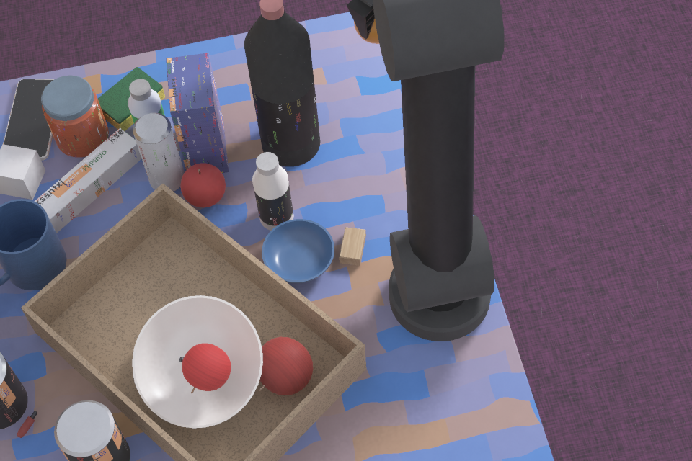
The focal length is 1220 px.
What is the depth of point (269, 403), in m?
1.617
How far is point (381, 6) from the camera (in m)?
1.252
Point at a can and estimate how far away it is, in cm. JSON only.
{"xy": [158, 150], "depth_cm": 170.2}
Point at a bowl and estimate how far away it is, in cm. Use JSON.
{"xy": [298, 251], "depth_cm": 173.3}
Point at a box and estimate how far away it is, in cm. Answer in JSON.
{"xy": [197, 111], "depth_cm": 167.6}
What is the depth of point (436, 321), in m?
1.632
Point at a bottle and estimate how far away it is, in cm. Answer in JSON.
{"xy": [282, 85], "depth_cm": 164.4}
